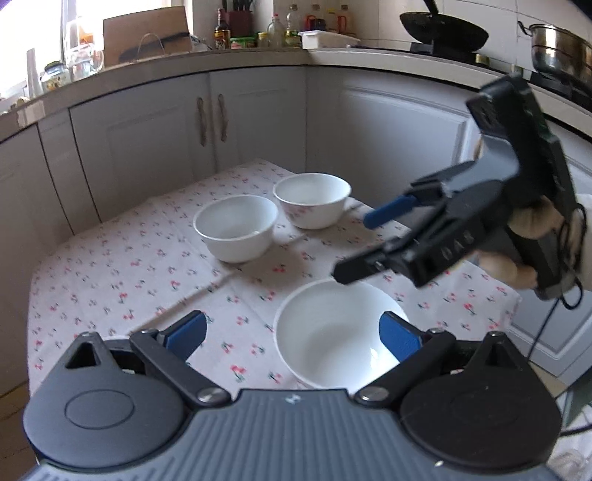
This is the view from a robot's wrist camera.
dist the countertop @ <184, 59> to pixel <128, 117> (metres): 0.196
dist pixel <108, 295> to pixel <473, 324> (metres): 0.453
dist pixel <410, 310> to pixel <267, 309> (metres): 0.159
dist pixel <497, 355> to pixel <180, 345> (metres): 0.121
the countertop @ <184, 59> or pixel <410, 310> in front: pixel <410, 310>
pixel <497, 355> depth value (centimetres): 7.1
